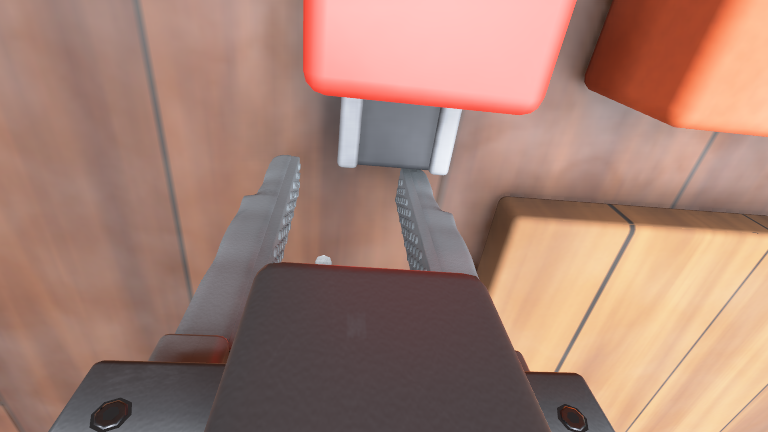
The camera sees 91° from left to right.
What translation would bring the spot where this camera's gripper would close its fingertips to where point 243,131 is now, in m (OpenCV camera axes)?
(-0.047, -0.021, 0.002)

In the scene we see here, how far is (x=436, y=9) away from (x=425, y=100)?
21 mm

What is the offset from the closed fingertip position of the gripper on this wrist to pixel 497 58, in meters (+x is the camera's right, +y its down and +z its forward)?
(0.043, -0.022, -0.074)

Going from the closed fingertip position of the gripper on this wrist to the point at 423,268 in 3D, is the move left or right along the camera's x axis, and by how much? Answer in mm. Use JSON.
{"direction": "right", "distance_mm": 27}

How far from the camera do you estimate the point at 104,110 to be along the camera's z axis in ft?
0.525

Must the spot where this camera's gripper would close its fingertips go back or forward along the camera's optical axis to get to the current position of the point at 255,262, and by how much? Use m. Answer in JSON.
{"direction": "back", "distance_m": 0.069}

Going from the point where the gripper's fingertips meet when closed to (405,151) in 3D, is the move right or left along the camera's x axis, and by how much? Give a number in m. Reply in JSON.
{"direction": "right", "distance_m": 0.024}

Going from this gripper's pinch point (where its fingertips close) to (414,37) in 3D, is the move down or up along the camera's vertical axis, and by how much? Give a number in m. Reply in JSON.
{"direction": "up", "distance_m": 0.026}

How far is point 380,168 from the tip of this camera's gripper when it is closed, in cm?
2.2

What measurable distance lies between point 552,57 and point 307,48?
60mm

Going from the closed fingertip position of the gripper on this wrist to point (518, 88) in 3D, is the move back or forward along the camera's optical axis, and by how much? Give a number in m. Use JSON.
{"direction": "back", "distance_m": 0.070}

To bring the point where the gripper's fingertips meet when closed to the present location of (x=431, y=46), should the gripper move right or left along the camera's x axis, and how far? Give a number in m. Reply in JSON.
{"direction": "right", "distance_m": 0.026}

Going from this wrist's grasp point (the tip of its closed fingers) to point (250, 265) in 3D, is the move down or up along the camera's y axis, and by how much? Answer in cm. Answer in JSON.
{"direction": "down", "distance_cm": 2.9}

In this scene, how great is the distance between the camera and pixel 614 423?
27.3 cm

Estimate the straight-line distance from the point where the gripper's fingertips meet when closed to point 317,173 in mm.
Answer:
23

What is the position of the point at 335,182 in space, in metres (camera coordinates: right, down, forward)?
(-0.024, -0.016, 0.185)

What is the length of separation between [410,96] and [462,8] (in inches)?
0.89

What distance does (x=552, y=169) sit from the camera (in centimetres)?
19.1

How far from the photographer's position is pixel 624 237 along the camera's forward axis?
0.605 ft

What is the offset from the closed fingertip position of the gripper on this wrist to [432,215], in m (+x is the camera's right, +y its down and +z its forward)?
(0.032, 0.016, -0.037)
